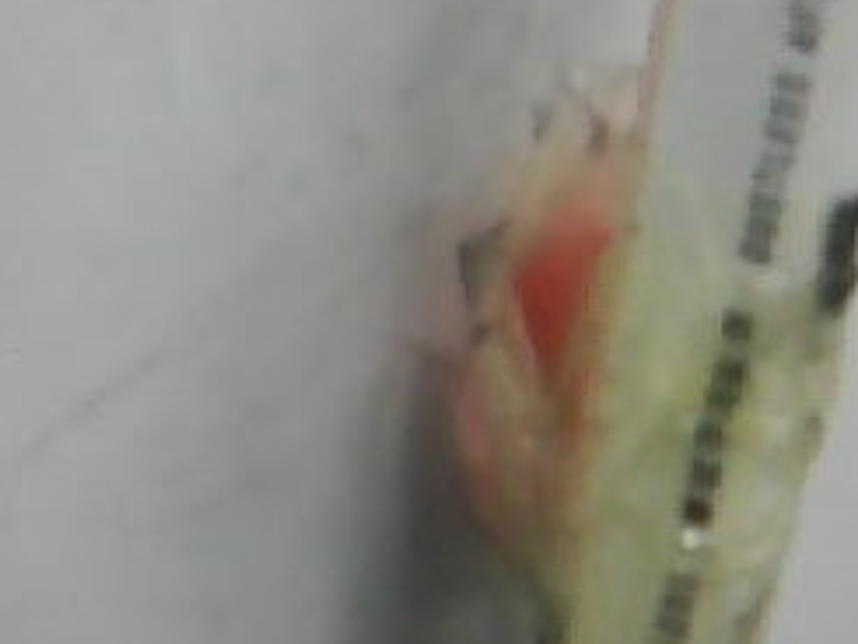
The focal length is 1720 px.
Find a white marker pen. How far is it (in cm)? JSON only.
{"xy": [709, 330], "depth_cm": 10.3}
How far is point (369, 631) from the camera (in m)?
0.14
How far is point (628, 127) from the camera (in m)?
0.13
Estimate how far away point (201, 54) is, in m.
0.11
